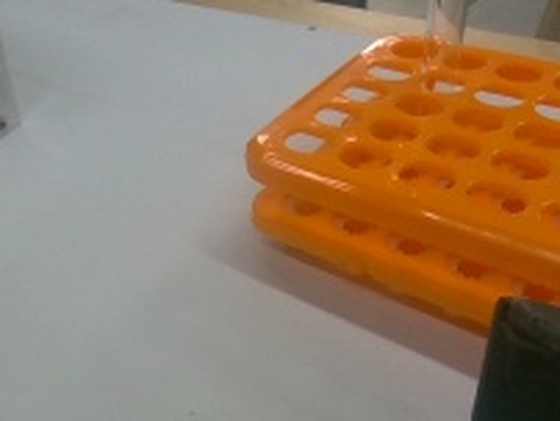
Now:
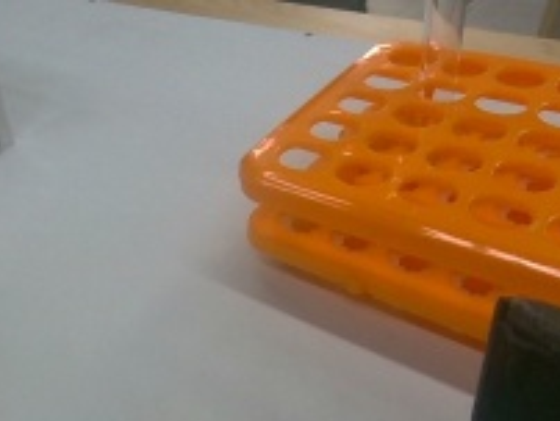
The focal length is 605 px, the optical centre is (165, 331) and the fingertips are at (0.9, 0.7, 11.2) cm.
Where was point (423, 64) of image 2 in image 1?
[426, 57]
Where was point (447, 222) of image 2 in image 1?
[445, 207]
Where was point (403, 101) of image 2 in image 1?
[405, 91]
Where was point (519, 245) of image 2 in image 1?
[513, 230]
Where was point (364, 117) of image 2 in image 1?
[367, 106]
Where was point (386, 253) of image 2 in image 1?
[386, 236]
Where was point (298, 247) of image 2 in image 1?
[300, 230]
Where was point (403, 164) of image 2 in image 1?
[404, 150]
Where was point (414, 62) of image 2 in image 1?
[417, 54]
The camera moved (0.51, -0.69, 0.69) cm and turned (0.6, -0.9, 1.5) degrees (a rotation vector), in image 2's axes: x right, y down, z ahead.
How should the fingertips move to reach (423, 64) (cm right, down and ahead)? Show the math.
In image 1: (426, 57)
Lens distortion: small
With the camera's turn undone = (426, 57) rotated by (-0.6, 0.9, -1.5) degrees = (429, 56)
Shift in y = 56 − 64 = -8 px, too small to triangulate
Depth ≈ 24.7 cm
Right of the camera ≈ 10.7 cm
Down from the camera ≈ -11.0 cm
Offset = (right, down, depth) − fingertips = (10.7, -11.0, 24.7) − (0.9, 0.7, 11.2) = (9.8, -11.7, 13.5) cm
Would closing now pinch that exact spot? no
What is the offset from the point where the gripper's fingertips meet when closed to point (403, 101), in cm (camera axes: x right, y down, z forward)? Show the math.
In image 1: (405, 91)
Lens distortion: small
With the camera's turn undone = (405, 91) rotated by (-0.6, 0.9, -1.5) degrees = (409, 90)
Shift in y = 90 − 101 = -11 px
Pixels from centre = 90 − 331 = -241 px
Depth = (focal length × move down − pixels from centre × move ahead) ÷ shift = (605 × (-0.69) − (-241) × 0.69) ÷ (-11) = (-417.45 − (-166.29)) ÷ (-11) = -251.16 ÷ (-11) = 22.8 cm
Right of the camera = (x − centre x) × depth ÷ focal length = (403 − 165) × 22.8 ÷ 605 = 9.0 cm
Down from the camera = (y − centre y) × depth ÷ focal length = (101 − 331) × 22.8 ÷ 605 = -8.7 cm
Offset = (right, down, depth) − fingertips = (9.0, -8.7, 22.8) − (0.9, 0.7, 11.2) = (8.1, -9.4, 11.6) cm
Would closing now pinch that exact spot? no
